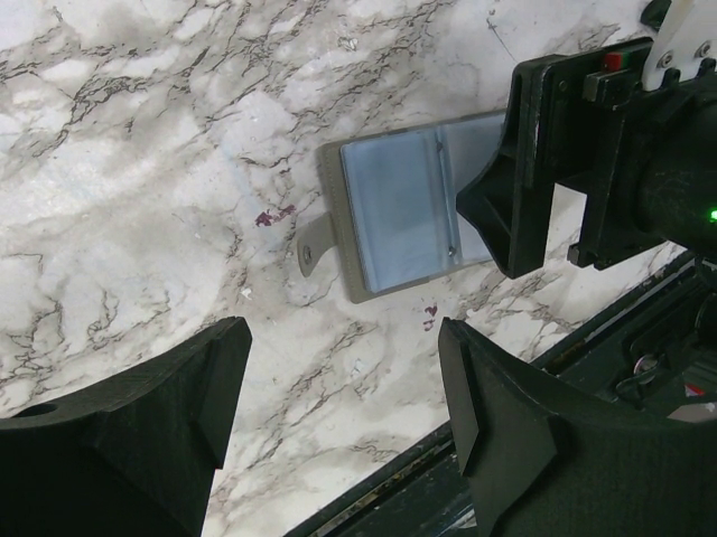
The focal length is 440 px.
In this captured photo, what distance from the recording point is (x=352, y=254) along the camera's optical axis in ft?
0.936

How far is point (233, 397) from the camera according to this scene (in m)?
0.136

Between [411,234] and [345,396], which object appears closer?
[411,234]

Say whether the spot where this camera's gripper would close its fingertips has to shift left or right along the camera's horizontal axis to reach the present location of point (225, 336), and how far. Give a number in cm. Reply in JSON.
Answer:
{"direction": "left", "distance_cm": 3.3}

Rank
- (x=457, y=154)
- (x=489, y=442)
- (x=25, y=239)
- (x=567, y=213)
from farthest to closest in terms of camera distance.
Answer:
(x=567, y=213) > (x=457, y=154) > (x=25, y=239) > (x=489, y=442)

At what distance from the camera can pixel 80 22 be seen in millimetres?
214

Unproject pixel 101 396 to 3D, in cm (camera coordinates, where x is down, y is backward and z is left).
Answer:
(2.3, -8.1, 4.9)

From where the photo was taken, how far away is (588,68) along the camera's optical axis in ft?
0.546

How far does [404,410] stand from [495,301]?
10.8 cm

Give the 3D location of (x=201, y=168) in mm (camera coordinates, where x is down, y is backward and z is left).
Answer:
(-60, -247, 91)

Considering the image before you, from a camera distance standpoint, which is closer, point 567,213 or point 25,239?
point 25,239

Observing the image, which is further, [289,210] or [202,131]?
[289,210]

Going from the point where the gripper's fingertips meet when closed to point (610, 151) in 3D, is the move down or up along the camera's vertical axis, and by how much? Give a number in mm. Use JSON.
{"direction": "up", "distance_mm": 68}

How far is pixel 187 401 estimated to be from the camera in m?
0.100

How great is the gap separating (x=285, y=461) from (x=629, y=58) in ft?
0.989

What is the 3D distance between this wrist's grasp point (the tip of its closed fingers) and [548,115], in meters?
0.115

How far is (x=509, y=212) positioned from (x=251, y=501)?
0.260 meters

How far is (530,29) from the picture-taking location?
0.968 ft

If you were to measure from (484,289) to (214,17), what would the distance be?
24.8cm

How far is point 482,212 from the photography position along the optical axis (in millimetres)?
254

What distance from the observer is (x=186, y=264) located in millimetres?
256

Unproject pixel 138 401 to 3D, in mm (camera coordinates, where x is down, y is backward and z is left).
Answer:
(23, -79, 41)

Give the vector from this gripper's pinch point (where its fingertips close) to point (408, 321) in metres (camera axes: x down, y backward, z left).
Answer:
(0.015, -0.167, -0.040)

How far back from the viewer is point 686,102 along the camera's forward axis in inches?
6.48

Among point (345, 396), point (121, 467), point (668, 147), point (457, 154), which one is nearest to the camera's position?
point (121, 467)

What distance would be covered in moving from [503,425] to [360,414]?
0.245m

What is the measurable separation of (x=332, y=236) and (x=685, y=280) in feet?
1.136
